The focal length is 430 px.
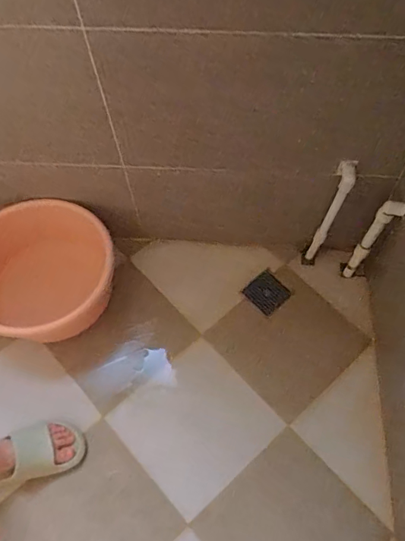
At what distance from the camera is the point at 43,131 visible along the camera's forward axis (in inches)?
36.51

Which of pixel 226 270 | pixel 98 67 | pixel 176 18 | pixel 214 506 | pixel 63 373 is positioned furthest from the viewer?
pixel 226 270

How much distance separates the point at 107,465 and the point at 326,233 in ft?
2.431

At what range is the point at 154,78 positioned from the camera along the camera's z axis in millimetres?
817

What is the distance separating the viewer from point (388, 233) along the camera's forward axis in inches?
36.67

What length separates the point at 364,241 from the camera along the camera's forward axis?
97.8cm

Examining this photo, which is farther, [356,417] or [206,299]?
[206,299]

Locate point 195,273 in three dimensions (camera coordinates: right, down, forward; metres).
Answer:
(-0.018, 0.012, 1.143)

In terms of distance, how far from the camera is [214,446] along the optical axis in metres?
0.965

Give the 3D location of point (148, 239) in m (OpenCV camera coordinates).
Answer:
(-0.143, -0.077, 1.171)

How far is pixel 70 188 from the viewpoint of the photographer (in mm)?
1053

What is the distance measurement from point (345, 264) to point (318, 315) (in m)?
0.143

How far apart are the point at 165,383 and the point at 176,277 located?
274 mm

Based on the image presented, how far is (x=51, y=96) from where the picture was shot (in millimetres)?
859

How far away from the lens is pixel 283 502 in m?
0.870

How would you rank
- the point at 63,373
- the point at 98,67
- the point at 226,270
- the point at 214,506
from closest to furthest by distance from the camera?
the point at 98,67 → the point at 214,506 → the point at 63,373 → the point at 226,270

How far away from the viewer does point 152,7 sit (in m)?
0.681

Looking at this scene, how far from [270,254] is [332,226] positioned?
182 millimetres

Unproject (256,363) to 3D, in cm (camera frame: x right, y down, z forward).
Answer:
(13.4, 22.9, 103.5)

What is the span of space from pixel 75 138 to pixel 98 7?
288mm

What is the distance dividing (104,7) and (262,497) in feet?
3.088

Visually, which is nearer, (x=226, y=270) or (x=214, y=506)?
(x=214, y=506)

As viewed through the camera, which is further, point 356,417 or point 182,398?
point 182,398
